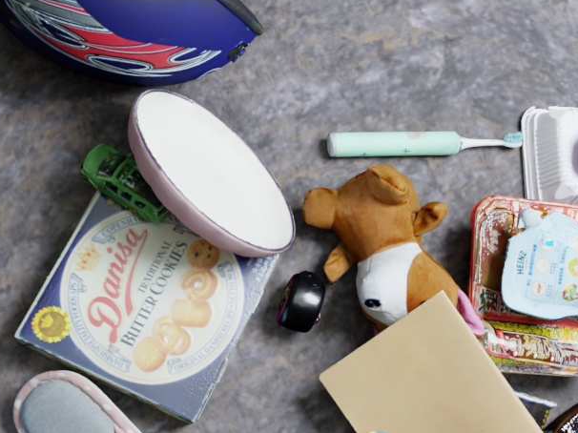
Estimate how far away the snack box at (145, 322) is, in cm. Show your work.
Edge pixels: (58, 255), (236, 342)
True size parallel to the image plane ≈ 18.8 cm
Size in the image = √((236 − 58)² + (342 − 255)²) = 198 px
Focal length ≈ 880 px
Distance = focal length × true size / size in the image = 880 × 18.8 / 198 = 83.6 cm
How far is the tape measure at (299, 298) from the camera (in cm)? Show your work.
Edge pixels: (311, 271), (293, 331)
True size parallel to the image plane ≈ 6.2 cm
Size in the image = √((311 − 293)² + (331 − 271)²) = 63 px
Distance = focal length × true size / size in the image = 880 × 6.2 / 63 = 86.6 cm
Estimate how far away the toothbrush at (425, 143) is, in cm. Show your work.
Edge pixels: (325, 144), (522, 144)
True size parallel to the image plane ≈ 21.3 cm
Size in the image = 522 − 325 = 197 px
Distance = focal length × true size / size in the image = 880 × 21.3 / 197 = 95.1 cm
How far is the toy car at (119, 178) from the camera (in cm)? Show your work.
Edge pixels: (89, 151), (167, 217)
True size parallel to the image plane ≈ 9.4 cm
Size in the image = √((167 − 89)² + (217 − 151)²) = 102 px
Distance = focal length × true size / size in the image = 880 × 9.4 / 102 = 81.1 cm
